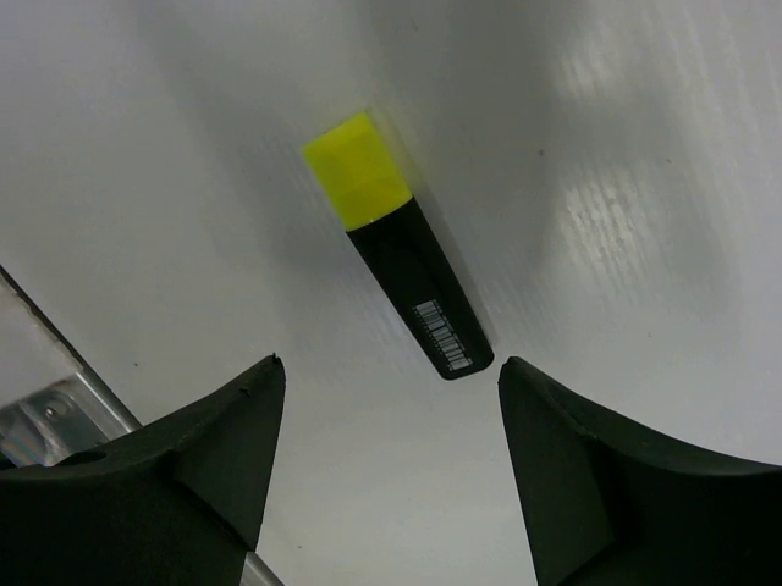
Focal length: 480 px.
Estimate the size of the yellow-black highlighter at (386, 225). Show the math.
Physical span ≈ 10.4 cm
Edge pixels: (333, 130), (469, 374)
Span in pixels = √((469 - 333)² + (374 - 130)²) = 279 px
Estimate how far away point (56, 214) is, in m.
0.204
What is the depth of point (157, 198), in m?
0.191
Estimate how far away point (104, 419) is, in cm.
25.2
